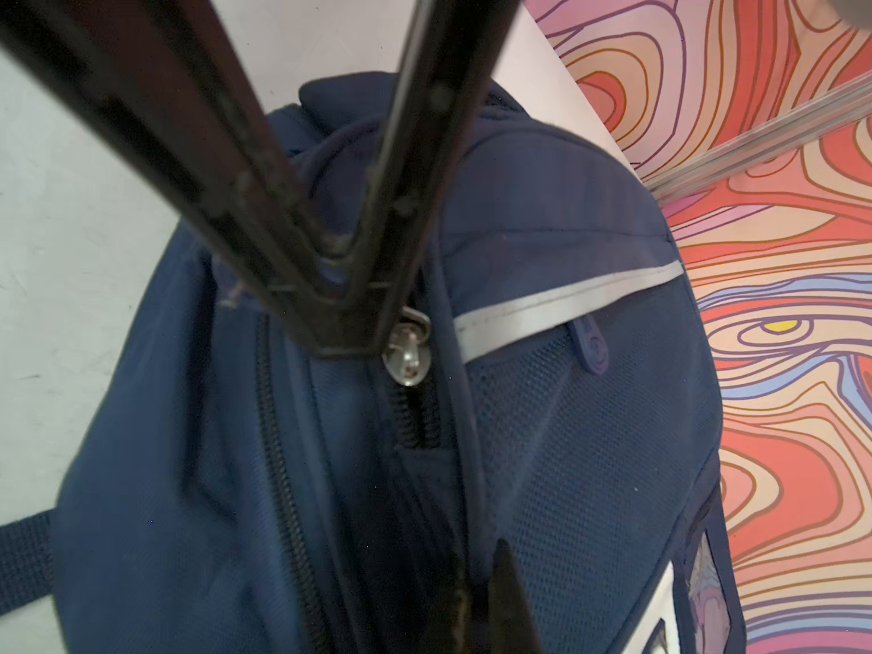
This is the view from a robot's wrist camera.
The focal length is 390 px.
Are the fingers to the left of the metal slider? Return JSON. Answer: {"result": false}
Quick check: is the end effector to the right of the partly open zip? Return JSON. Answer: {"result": true}
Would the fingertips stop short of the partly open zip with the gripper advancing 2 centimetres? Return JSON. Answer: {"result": false}
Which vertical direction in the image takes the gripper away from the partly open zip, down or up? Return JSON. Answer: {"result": "down"}
